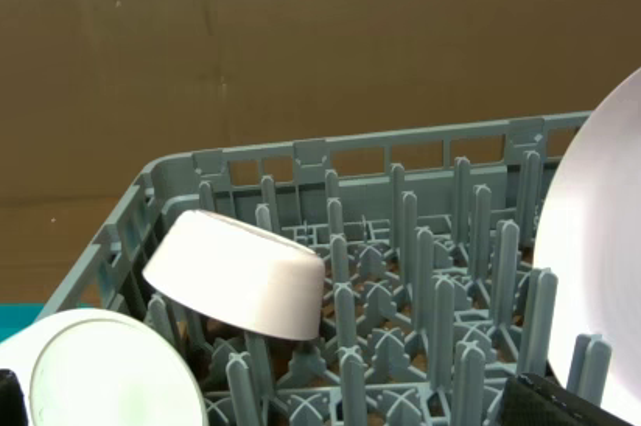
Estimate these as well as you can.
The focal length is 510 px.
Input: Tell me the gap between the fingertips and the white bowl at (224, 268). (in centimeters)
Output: 18.2 centimeters
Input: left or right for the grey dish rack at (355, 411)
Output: right
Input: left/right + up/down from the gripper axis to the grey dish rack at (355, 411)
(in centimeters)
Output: right 4.3 centimeters, then down 11.4 centimeters
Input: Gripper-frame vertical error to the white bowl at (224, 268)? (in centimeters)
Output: down 7.0 centimeters
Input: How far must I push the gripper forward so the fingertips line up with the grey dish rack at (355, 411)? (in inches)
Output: 4.2 inches
